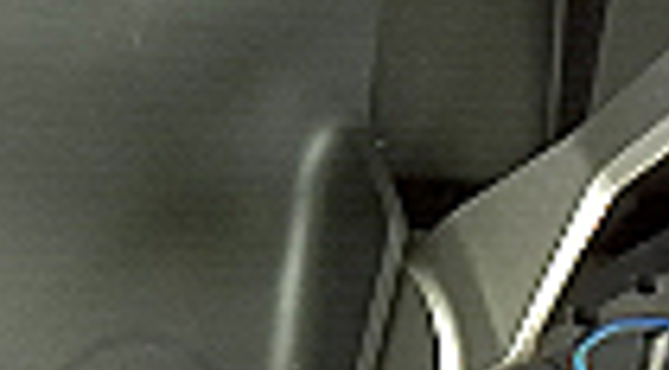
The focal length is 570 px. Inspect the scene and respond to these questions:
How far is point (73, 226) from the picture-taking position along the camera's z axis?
24.5cm

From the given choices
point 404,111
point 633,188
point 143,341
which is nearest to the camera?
point 633,188

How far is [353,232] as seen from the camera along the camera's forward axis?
28.2 centimetres

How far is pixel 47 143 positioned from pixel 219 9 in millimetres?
89

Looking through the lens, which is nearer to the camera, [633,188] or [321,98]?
[633,188]

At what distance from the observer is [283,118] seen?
0.919 ft

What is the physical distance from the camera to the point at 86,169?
0.801ft

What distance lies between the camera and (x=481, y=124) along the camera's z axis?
1.249 ft

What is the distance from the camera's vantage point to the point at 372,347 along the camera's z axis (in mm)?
283

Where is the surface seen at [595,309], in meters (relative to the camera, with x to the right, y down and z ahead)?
(0.105, 0.050, 0.219)

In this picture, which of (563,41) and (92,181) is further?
(563,41)

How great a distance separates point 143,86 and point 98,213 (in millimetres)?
56

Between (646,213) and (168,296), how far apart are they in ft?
0.701

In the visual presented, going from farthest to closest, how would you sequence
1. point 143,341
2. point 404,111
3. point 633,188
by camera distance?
point 404,111
point 143,341
point 633,188

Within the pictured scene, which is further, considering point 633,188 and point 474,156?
point 474,156

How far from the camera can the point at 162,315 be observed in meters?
0.268

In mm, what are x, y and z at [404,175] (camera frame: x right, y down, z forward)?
(45, -6, 357)

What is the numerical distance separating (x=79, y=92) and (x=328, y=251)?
0.130 metres

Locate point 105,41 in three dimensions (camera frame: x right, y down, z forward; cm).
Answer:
(-9.1, -5.7, 24.0)

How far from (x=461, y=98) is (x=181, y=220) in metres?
0.198

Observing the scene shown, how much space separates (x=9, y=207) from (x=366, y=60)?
0.170 metres

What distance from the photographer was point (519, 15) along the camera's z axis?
1.279 ft

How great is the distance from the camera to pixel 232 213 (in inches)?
10.85
